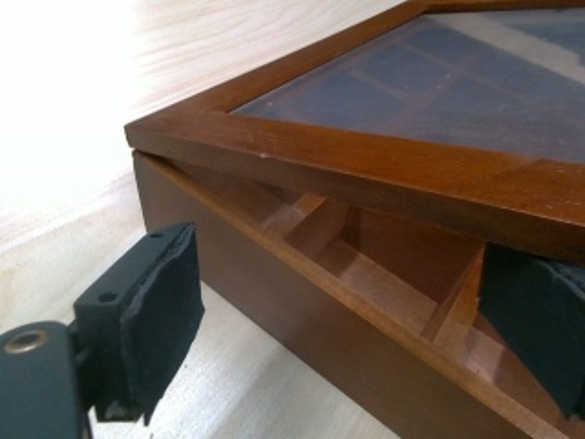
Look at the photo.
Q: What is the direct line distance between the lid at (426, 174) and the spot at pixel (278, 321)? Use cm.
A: Straight line: 9.0 centimeters.
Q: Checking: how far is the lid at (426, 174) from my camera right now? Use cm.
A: Approximately 8.6 centimeters.
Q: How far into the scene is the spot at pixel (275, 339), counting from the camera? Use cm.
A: It's roughly 16.6 centimeters from the lens.
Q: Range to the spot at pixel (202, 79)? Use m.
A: The spot at pixel (202, 79) sits about 0.296 meters away.
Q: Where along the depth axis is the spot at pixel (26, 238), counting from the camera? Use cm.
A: Looks like 18.3 centimeters.
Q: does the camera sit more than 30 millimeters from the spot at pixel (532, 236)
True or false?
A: True
